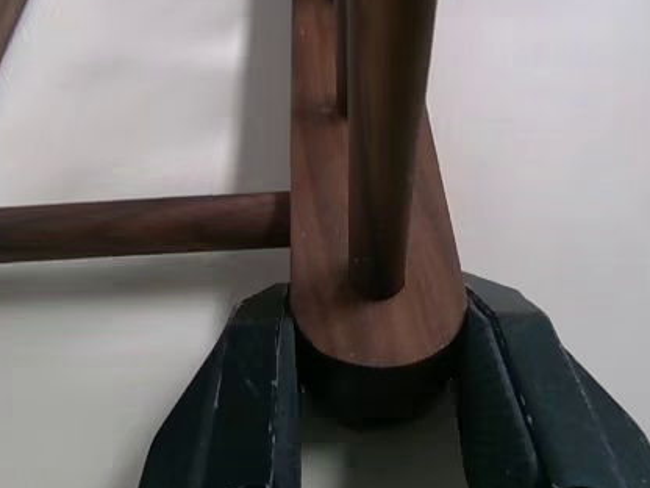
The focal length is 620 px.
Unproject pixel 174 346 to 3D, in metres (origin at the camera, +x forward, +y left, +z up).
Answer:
(0.110, 0.027, -0.018)

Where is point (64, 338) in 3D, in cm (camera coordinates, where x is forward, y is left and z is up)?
(11.3, 4.8, -1.8)

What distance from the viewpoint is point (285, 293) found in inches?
3.47

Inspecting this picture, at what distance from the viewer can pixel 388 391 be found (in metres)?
0.082

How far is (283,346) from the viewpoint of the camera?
77 millimetres

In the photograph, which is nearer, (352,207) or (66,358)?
(352,207)

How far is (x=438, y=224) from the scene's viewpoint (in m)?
0.092

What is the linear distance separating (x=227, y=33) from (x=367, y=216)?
0.113m

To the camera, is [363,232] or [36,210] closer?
[363,232]

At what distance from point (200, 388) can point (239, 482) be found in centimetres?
1.3

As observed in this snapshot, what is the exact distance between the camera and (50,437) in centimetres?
10.1

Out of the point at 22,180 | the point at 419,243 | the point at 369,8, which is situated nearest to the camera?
the point at 369,8

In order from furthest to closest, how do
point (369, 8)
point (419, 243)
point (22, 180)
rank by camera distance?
point (22, 180) > point (419, 243) > point (369, 8)

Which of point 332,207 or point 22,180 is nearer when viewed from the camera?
point 332,207

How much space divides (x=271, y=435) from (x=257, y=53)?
12.1 cm

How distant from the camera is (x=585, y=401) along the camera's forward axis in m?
0.066

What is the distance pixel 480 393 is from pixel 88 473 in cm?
6.3

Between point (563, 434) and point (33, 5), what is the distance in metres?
0.189

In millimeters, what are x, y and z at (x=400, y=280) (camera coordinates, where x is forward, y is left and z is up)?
(82, -10, -5)

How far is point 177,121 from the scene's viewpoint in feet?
0.491

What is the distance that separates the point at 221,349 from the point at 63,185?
0.085m

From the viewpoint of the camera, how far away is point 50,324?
0.115m

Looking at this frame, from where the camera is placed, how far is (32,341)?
113 millimetres
